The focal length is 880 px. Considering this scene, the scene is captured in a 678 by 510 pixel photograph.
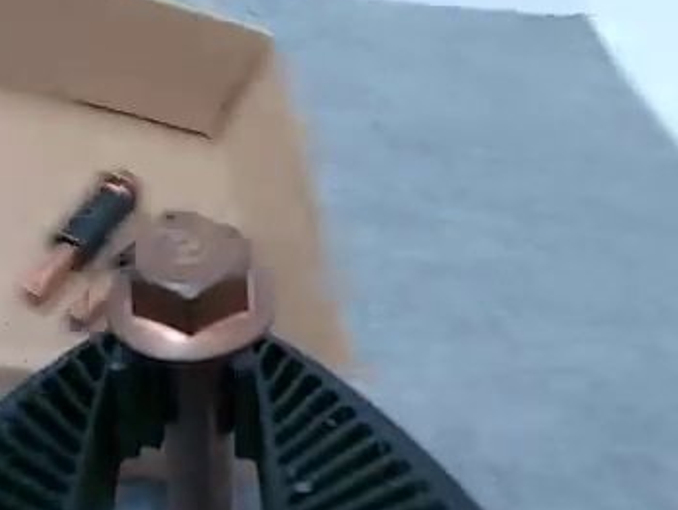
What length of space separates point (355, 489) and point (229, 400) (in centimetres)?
3.1

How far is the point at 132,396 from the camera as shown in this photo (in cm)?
11.6

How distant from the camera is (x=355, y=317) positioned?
41.0 centimetres

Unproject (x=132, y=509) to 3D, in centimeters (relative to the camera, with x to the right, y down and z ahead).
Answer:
(-7.1, 8.7, 30.2)

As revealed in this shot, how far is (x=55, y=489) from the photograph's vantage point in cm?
9.5

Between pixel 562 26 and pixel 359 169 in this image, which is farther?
pixel 562 26

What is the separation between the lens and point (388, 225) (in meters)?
0.466

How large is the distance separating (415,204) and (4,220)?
22.4cm

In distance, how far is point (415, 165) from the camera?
51.2cm

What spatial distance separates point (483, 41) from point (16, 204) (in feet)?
1.285

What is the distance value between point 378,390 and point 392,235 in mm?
103

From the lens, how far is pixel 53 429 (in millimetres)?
103

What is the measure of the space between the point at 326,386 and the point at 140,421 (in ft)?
0.088

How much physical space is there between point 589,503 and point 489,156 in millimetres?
224

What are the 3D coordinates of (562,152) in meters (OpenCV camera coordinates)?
(0.141, -0.066, 0.582)

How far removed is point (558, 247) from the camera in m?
0.511

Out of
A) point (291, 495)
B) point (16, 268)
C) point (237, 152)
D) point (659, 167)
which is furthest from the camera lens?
point (659, 167)

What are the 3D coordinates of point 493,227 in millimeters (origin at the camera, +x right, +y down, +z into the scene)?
(84, -15, 500)

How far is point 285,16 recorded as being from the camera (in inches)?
22.21

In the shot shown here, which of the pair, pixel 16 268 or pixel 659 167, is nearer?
pixel 16 268

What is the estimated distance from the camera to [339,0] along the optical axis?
0.605 meters

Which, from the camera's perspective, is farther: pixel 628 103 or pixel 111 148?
pixel 628 103

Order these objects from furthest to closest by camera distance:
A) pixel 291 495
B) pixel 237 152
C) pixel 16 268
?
1. pixel 237 152
2. pixel 16 268
3. pixel 291 495
